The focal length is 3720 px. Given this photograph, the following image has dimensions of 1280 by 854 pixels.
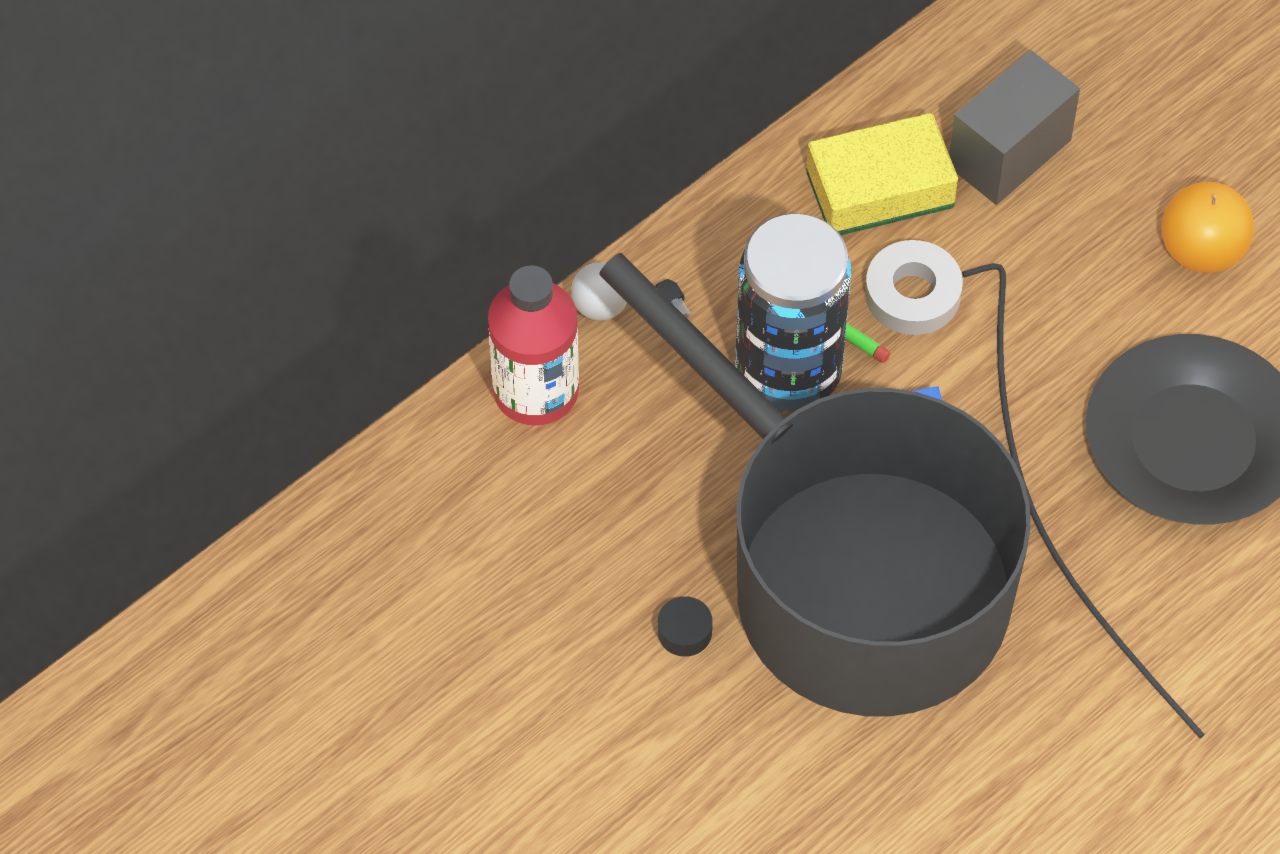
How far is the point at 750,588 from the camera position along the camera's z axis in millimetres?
2529

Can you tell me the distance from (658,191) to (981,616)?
41.34 inches

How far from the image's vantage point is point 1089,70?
2.850 metres

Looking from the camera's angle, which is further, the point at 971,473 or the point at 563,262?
the point at 563,262

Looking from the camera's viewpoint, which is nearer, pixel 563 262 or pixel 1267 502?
pixel 1267 502

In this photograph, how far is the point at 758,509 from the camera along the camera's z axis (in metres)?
2.616

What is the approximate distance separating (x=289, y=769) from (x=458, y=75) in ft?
2.363

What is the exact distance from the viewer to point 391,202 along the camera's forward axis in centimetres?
310.8

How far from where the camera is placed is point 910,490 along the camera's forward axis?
2661 mm

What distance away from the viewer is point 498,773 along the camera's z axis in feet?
8.379

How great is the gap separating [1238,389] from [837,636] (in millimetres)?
410

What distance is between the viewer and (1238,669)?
259.4 centimetres

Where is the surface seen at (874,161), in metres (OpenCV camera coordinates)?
(0.174, -0.197, 2.760)

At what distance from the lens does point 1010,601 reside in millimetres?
2536

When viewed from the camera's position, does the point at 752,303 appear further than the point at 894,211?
No

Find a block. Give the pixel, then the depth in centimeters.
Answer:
[1013,127], 274.1 centimeters

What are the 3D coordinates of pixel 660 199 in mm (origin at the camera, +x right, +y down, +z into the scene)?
(19, -212, 3471)

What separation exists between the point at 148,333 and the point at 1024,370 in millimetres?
722
